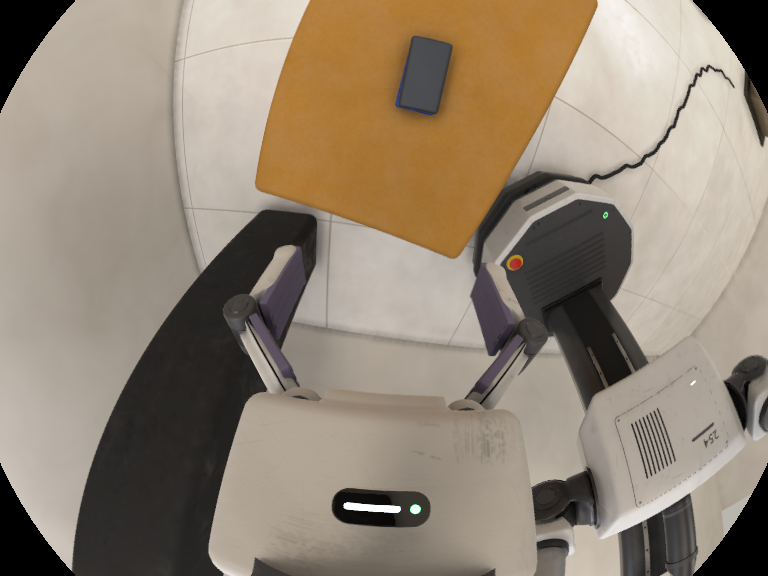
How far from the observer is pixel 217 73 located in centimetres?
47.2

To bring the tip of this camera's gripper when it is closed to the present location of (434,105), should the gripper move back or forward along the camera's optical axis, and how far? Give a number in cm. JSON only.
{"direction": "forward", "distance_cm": 11.0}

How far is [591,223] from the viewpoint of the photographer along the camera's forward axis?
49.8 cm

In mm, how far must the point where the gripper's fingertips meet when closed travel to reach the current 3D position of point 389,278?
837

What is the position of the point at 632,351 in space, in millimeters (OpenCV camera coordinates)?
(641, 164, 417)

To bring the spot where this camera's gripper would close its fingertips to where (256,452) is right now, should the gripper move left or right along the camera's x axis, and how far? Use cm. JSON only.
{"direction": "left", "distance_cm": 3.1}

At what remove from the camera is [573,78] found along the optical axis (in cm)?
43.1

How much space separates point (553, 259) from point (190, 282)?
1.381 meters

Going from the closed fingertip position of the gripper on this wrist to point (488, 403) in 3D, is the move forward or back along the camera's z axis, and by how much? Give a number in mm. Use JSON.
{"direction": "back", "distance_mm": 61}

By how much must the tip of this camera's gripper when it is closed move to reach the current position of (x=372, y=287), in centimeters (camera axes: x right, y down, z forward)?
(-4.9, 0.7, 86.9)

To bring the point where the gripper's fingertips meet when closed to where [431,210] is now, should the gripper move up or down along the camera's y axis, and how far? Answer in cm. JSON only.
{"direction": "up", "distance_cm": 10.5}

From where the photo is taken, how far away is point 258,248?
59.9 cm

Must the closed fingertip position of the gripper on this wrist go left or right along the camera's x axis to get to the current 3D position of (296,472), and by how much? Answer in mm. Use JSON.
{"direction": "left", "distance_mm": 21}

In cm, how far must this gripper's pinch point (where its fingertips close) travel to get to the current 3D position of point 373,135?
24.6

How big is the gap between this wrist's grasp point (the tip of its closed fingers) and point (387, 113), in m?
0.252

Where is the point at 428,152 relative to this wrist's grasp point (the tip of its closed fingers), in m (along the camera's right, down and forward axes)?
(0.056, -0.171, 0.166)

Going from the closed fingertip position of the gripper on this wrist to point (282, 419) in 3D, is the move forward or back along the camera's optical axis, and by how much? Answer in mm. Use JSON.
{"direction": "back", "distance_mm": 87}

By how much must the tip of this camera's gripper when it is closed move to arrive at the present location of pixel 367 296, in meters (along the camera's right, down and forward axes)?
(-0.071, 0.044, 0.901)

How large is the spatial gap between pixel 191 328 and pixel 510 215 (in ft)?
2.540

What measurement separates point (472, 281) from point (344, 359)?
0.627 meters
